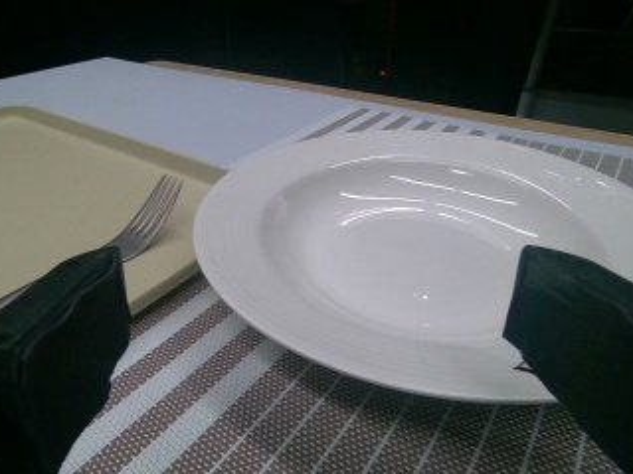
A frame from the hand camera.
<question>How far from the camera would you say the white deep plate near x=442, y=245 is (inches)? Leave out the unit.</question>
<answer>9.0</answer>
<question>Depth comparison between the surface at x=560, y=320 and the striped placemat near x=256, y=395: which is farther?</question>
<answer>striped placemat near x=256, y=395</answer>
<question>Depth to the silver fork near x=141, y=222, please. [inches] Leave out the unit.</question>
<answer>9.5</answer>
